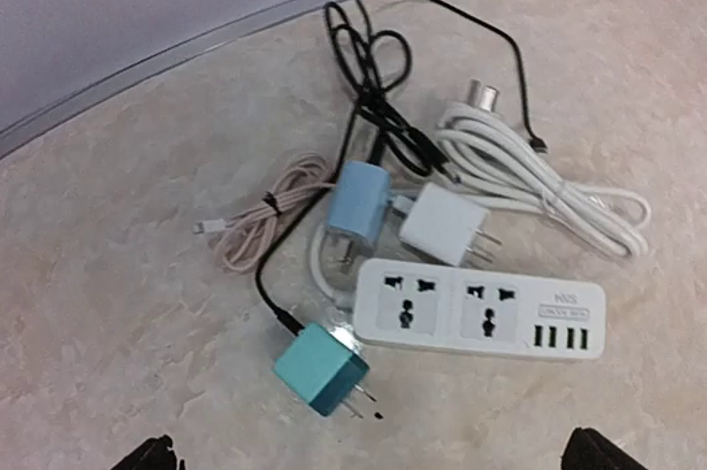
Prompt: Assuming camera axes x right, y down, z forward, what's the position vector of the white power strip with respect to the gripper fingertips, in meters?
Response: (0.025, -0.008, 0.180)

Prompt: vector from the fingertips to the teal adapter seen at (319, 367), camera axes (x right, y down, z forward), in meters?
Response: (-0.027, 0.028, 0.172)

